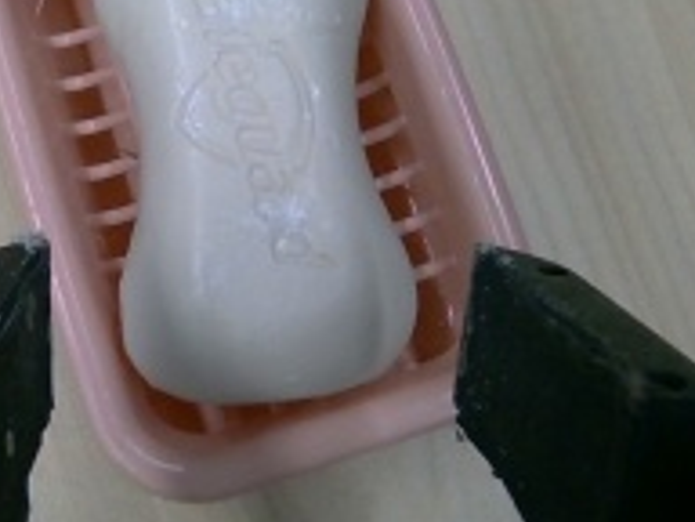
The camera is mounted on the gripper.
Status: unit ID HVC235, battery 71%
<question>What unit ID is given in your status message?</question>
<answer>HVC235</answer>
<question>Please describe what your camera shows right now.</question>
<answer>A white bar of soap with a logo and lettering pressed into it sits in a pink plastic dish with slats along its base. The dish rests on a pale surface with a wood-like grain. My two dark gripper fingers are visible at the left and right edges.</answer>
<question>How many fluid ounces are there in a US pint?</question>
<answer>There are 16 US fluid ounces in a US pint.</answer>
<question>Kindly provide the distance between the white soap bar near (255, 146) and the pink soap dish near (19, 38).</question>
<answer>approx. 5.3cm</answer>
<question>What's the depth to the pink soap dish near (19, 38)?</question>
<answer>approx. 13.9cm</answer>
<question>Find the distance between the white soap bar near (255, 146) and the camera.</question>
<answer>approx. 12.7cm</answer>
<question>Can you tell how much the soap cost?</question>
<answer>No, I can't tell the soap's price from the photo.</answer>
